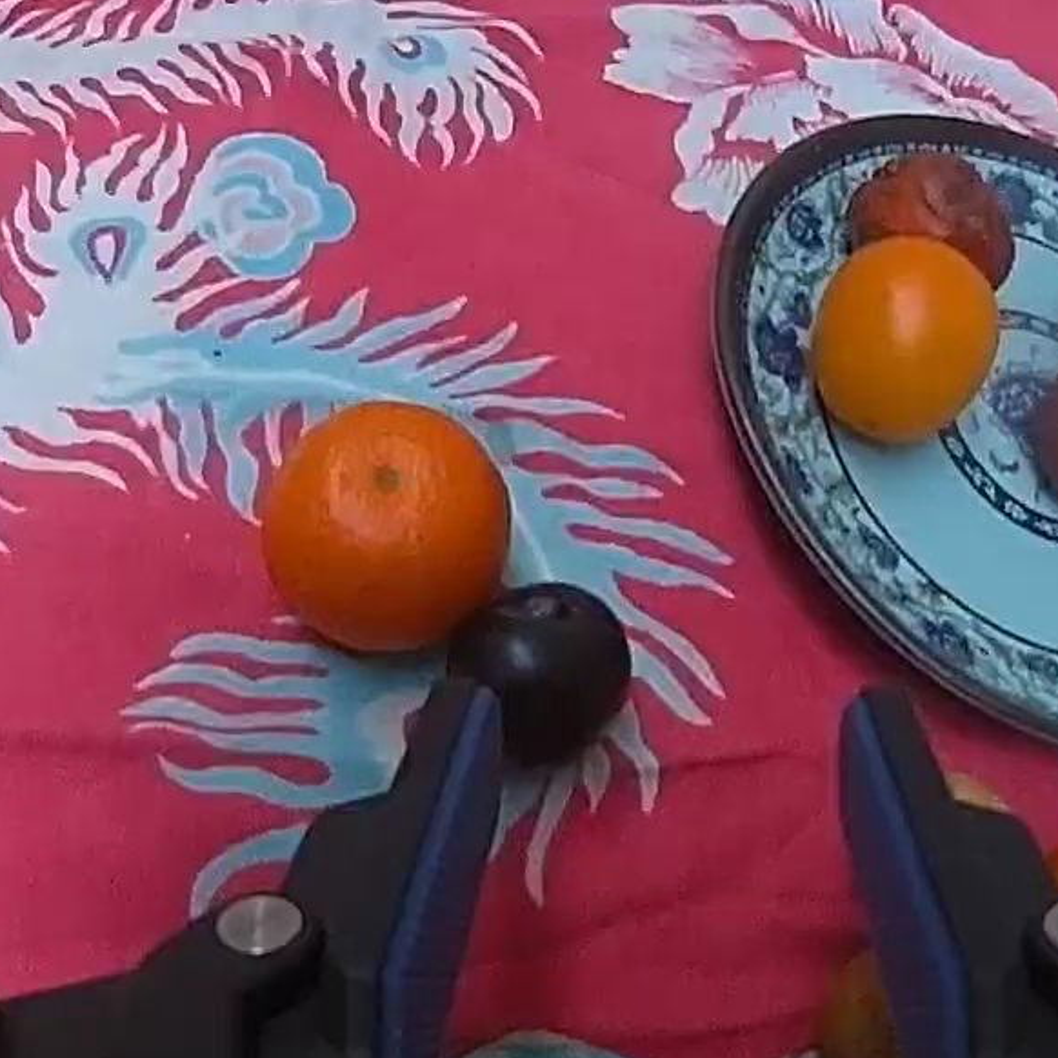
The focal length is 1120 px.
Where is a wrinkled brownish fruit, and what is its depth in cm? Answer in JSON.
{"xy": [933, 217], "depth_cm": 19.9}
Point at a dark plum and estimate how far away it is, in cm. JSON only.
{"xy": [548, 669], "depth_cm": 14.0}
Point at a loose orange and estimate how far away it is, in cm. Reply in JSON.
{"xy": [384, 528], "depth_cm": 13.9}
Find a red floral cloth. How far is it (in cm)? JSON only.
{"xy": [20, 751], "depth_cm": 13.2}
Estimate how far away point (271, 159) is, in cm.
20.4
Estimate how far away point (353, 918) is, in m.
0.08
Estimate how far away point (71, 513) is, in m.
0.15
